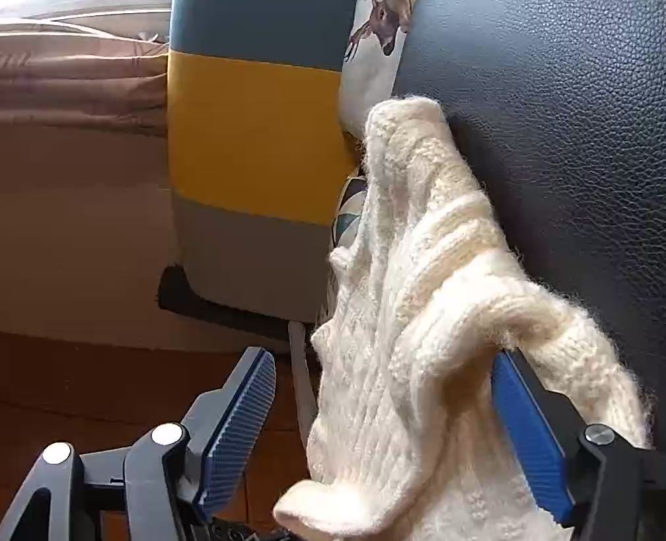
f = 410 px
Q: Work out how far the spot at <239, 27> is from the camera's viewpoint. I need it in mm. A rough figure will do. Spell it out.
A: seven hundred three millimetres
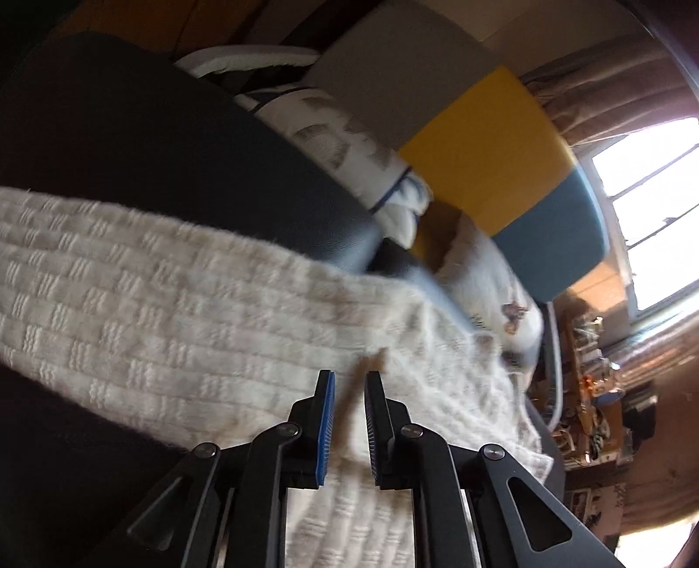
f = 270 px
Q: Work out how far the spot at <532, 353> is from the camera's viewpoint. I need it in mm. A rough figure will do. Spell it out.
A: six hundred ninety-one millimetres
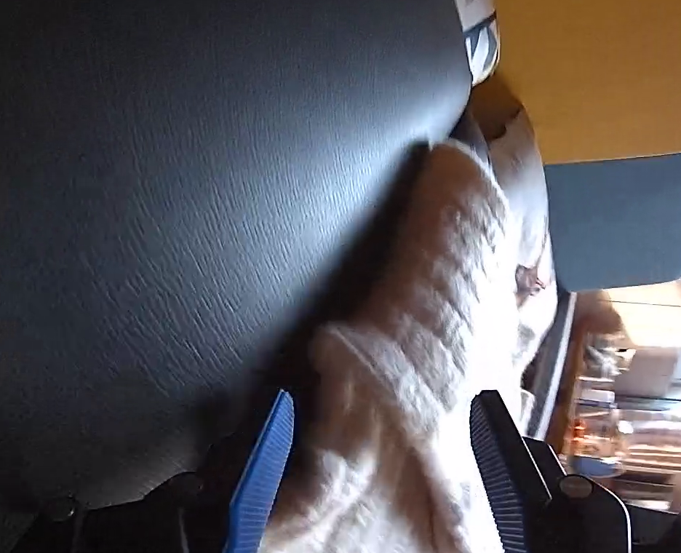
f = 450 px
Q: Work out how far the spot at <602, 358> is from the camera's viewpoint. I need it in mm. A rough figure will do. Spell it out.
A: one thousand two hundred seventy-five millimetres
